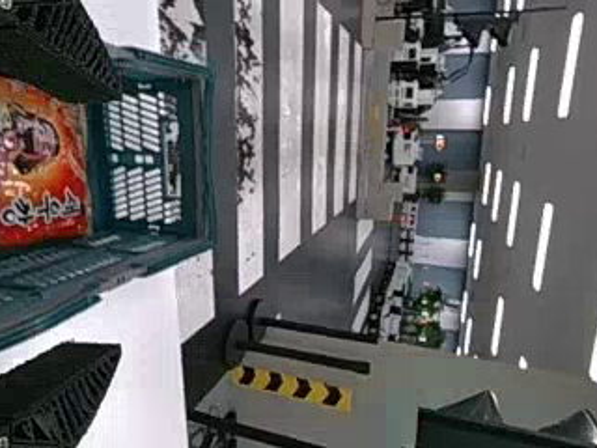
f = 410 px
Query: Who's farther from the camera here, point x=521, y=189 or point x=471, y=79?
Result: Point x=471, y=79.
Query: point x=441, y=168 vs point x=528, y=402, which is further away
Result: Point x=441, y=168.
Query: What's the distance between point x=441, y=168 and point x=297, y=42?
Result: 1098 cm.
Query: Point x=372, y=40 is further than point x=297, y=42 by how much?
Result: 268 cm.
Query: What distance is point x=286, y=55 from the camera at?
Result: 311 cm.
